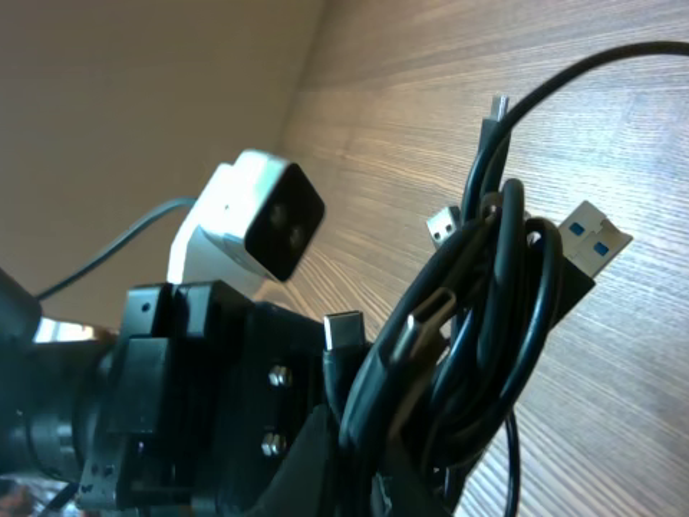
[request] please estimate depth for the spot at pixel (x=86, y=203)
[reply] It's 75.6 centimeters away.
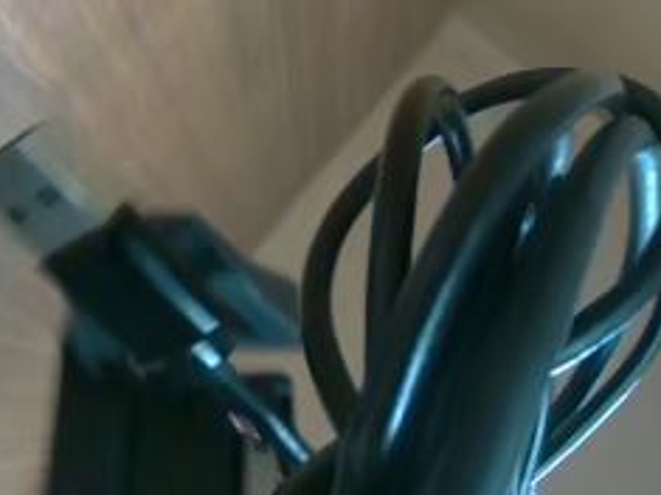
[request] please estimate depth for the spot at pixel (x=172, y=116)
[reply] It's 53.9 centimeters away.
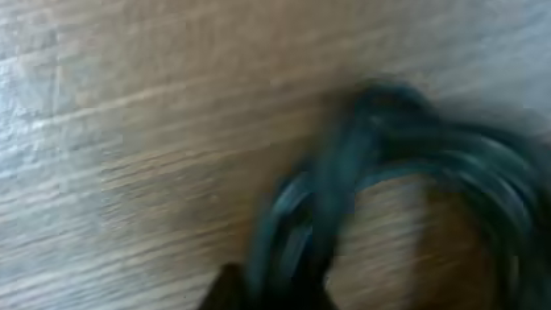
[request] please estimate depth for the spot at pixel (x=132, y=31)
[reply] It's 9.4 centimeters away.
